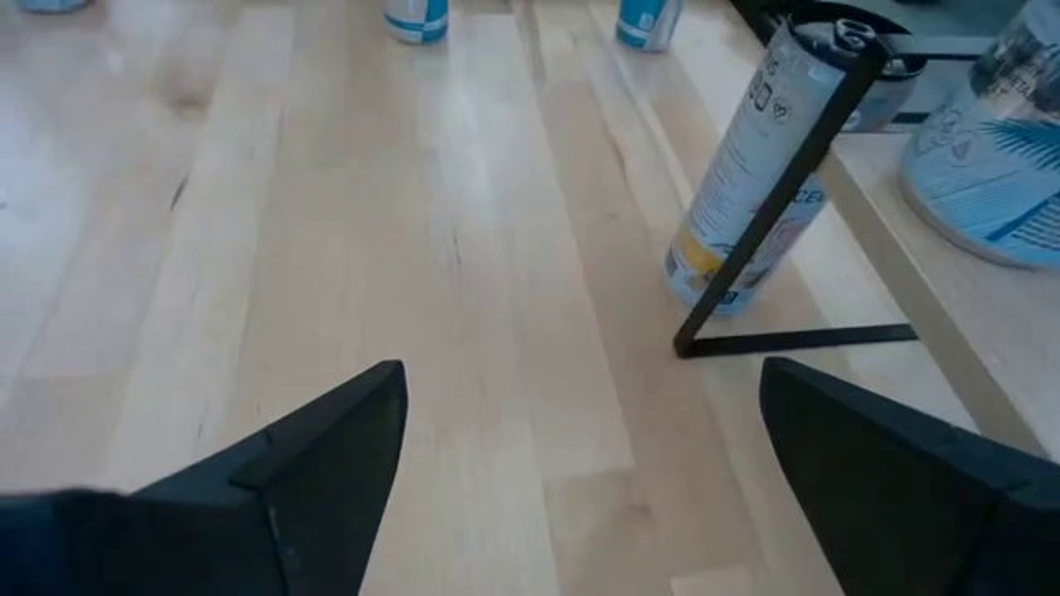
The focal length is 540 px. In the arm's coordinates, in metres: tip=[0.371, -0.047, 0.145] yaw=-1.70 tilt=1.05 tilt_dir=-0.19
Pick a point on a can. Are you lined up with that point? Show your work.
Can: pixel (825, 32)
Spot straight below the gripper: (512, 565)
Gap right in the picture ≈ 0.101 m
Gap up in the picture ≈ 0.152 m
Picture right, in the arm's axes = (cos(yaw), sin(yaw)) = (cos(-1.70), sin(-1.70)) = (-0.129, -0.992)
Picture up, in the arm's axes = (-sin(yaw), cos(yaw)) = (0.992, -0.129)
Move = gap right × picture right + gap up × picture up = 0.101 × (-0.129, -0.992) + 0.152 × (0.992, -0.129) = (0.138, -0.120) m
New position = tip + move = (0.371, -0.047) + (0.138, -0.120) = (0.509, -0.167) m
Distance to move = √(0.138² + (-0.120)²) = 0.183 m
Lined up (within 0.02 m)? 0.183 ≥ 0.02, so no
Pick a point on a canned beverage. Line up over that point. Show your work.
Canned beverage: pixel (646, 25)
Spot straight below the gripper: (512, 565)
Gap right in the picture ≈ 0.102 m
Gap up in the picture ≈ 0.418 m
Picture right, in the arm's axes = (cos(yaw), sin(yaw)) = (cos(-1.70), sin(-1.70)) = (-0.129, -0.992)
Picture up, in the arm's axes = (-sin(yaw), cos(yaw)) = (0.992, -0.129)
Move = gap right × picture right + gap up × picture up = 0.102 × (-0.129, -0.992) + 0.418 × (0.992, -0.129) = (0.401, -0.155) m
New position = tip + move = (0.371, -0.047) + (0.401, -0.155) = (0.772, -0.202) m
Distance to move = √(0.401² + (-0.155)²) = 0.430 m
Lined up already (within 0.02 m)? 0.430 ≥ 0.02, so no
